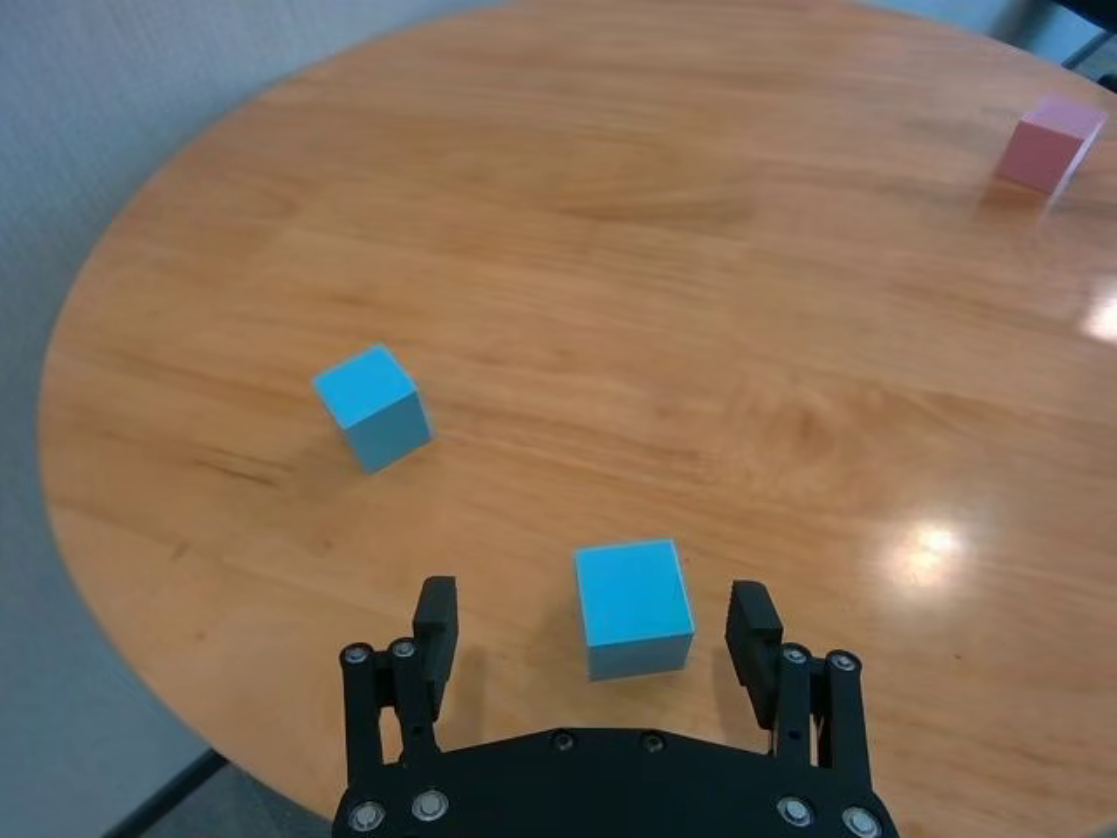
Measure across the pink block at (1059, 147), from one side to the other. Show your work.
Actual size ≈ 3.3 cm
Edge pixels: (1019, 127), (1083, 159)
Size in the image = √((1083 - 1019)² + (159 - 127)²) = 72 px
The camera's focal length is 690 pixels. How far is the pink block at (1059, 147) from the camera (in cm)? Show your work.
Depth = focal length · actual size / size in the image = 690 · 3.3 / 72 = 31.6 cm
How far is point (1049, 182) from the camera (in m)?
0.341
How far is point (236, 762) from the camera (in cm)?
20.3
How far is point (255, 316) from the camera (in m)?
0.327
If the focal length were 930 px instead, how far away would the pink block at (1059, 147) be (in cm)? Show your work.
Depth = focal length · actual size / size in the image = 930 · 3.3 / 72 = 42.6 cm
